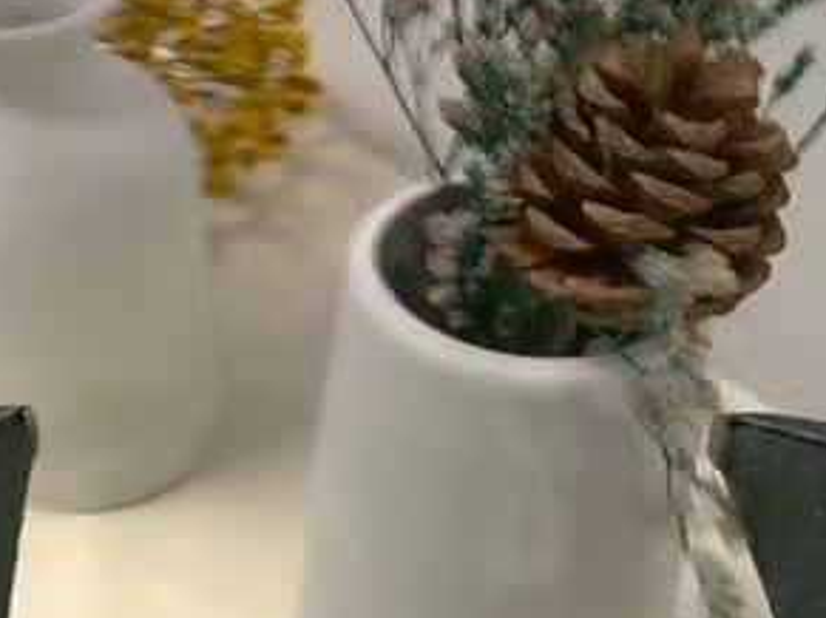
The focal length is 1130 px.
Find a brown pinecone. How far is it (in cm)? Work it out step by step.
Pixel: (654, 157)
Edges: (595, 316), (727, 52)
Size in pixels = √((727 - 595)² + (316 - 52)²) = 295 px
Actual size ≈ 3.9 cm
Distance = focal length × actual size / size in pixels = 1130 × 3.9 / 295 = 14.9 cm
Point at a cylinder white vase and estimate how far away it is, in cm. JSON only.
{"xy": [49, 157], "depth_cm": 26.2}
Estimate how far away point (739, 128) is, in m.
0.146
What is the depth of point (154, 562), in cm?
31.2
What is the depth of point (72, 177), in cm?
26.4
